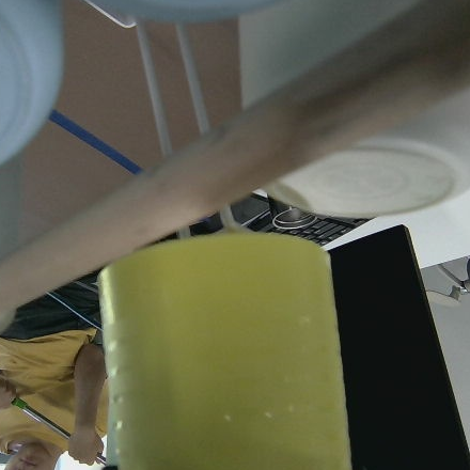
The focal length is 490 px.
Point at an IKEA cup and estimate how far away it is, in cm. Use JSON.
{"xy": [221, 341], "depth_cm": 12.1}
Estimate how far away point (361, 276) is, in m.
0.472
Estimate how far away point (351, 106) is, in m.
0.069
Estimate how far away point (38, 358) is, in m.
1.538
